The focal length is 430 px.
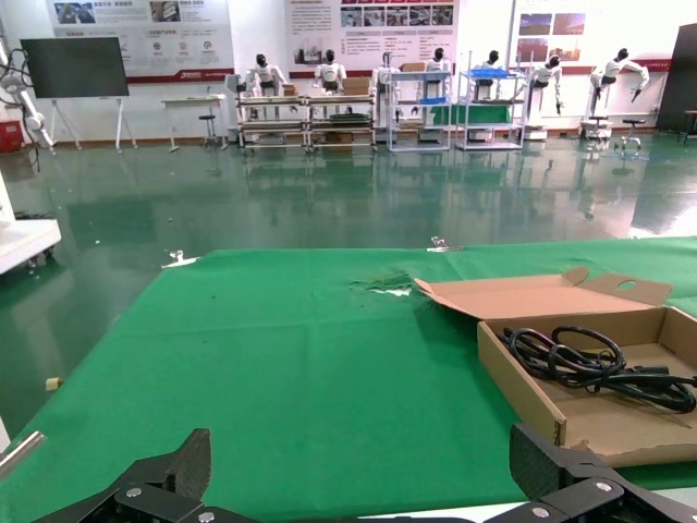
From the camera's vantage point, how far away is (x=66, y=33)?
5.43 m

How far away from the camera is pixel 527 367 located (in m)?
0.49

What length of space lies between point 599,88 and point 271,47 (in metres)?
4.41

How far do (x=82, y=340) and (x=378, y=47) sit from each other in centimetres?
535.9

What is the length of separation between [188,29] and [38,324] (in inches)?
189.98

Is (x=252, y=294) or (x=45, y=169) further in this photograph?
(x=45, y=169)

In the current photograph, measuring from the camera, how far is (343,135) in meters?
5.64

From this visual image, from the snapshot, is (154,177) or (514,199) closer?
(514,199)

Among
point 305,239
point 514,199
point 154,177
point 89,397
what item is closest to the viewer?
point 89,397

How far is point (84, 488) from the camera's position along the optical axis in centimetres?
37.6

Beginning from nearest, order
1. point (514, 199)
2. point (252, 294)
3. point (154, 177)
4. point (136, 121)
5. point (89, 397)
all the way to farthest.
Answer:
point (89, 397) < point (252, 294) < point (514, 199) < point (154, 177) < point (136, 121)

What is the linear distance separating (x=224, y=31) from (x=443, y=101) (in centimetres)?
301.3

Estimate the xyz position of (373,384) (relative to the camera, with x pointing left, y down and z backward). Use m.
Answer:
(-0.032, 0.143, -0.491)

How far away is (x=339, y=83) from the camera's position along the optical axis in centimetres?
539.4

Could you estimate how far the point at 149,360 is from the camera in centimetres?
54.6

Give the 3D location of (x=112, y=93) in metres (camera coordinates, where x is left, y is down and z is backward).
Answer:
(2.961, -2.113, -5.381)

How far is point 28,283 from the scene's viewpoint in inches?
96.96

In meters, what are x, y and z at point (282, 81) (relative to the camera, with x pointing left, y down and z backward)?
(0.806, -2.281, -5.454)

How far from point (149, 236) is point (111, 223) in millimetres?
515

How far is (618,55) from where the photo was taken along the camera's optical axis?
5582 mm

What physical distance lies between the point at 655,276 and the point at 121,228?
11.124 ft

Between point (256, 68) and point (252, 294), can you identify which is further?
point (256, 68)

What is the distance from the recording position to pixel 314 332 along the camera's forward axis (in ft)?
1.95
